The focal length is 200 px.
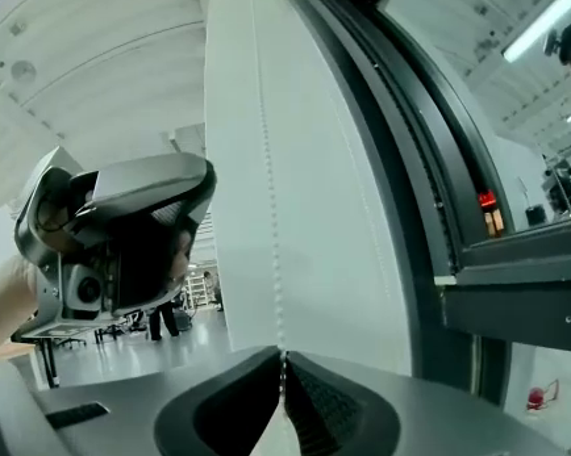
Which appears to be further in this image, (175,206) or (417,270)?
(417,270)

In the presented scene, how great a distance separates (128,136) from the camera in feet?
4.796

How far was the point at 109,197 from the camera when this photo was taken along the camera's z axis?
3.65 inches

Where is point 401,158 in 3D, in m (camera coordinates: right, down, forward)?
(0.170, -0.106, 0.265)

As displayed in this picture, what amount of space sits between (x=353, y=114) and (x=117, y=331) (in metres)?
4.892

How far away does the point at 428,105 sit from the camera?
0.812 feet

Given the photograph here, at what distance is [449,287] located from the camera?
8.19 inches

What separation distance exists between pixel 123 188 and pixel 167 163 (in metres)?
0.030

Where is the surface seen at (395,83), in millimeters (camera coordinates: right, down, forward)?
(171, -235, 263)

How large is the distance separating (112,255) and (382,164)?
12.88 inches

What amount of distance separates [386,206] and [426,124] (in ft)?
0.450

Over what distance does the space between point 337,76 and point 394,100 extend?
129 millimetres

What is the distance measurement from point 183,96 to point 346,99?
177.5 cm

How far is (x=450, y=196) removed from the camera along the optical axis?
0.704 ft

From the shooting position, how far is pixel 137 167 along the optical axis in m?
0.099

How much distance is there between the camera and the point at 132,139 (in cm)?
147.9

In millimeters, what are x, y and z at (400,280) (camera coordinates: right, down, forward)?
(160, 70, 245)

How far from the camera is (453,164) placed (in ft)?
0.722

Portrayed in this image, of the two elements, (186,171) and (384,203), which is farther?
(384,203)

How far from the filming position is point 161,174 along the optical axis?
0.104 meters
